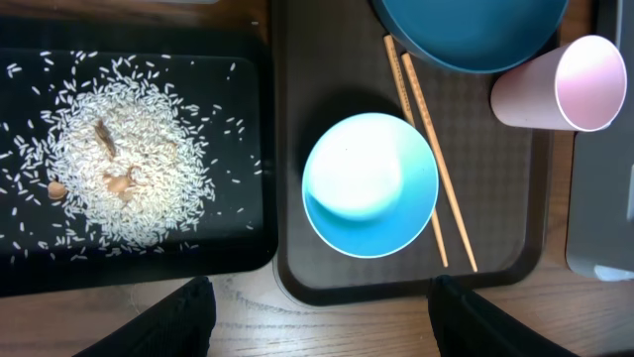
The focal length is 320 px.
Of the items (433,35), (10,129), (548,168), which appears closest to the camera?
(10,129)

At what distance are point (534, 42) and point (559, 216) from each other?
0.683ft

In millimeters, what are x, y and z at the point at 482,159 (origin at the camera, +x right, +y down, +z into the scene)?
(176, -21, 344)

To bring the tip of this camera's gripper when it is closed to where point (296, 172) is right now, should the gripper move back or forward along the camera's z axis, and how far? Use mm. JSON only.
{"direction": "forward", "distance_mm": 202}

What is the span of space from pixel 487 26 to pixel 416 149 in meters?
0.158

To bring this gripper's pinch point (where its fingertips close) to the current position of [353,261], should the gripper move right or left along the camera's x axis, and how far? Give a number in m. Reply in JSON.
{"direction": "right", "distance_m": 0.035}

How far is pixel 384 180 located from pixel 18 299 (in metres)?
0.327

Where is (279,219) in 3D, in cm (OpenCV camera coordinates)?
(-3.3, 3.4, 27.2)

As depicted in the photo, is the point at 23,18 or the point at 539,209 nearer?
the point at 23,18

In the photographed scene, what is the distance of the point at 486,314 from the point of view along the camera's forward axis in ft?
0.220

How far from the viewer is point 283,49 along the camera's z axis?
0.937 ft

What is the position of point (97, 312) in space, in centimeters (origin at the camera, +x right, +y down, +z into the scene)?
(-18.9, 11.4, 27.2)

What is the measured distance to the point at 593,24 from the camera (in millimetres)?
363

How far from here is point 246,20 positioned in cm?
27.7

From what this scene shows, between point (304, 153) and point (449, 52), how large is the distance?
174mm

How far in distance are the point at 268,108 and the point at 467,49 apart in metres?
0.206

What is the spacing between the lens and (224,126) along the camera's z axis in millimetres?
280

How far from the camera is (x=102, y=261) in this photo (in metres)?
0.265

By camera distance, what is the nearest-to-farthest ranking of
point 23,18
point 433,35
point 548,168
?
point 23,18 → point 433,35 → point 548,168

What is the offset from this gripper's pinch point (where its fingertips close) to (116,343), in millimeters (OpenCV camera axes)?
(-37, -3, -35)

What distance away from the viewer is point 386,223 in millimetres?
305

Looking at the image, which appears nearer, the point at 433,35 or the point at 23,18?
the point at 23,18

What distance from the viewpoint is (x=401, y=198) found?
310 millimetres

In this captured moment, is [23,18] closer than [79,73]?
Yes

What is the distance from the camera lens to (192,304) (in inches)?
3.25

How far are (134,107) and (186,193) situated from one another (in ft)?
0.267

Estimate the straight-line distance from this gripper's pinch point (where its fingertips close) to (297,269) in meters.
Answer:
0.219
